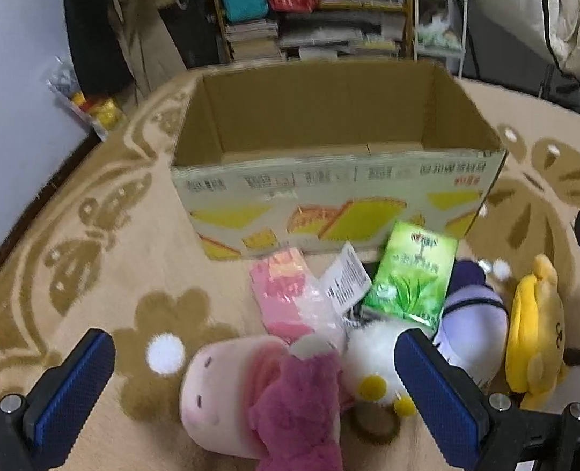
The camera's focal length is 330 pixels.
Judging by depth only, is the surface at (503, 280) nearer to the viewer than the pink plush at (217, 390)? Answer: No.
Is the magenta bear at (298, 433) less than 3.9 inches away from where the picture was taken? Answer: No.
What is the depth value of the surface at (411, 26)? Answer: 36.6 inches.
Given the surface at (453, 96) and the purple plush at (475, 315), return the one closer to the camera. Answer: The purple plush at (475, 315).
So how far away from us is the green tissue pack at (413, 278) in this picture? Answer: 8.4 inches.
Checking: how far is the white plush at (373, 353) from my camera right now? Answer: 7.4 inches.
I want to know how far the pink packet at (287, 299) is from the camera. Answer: 9.7 inches.
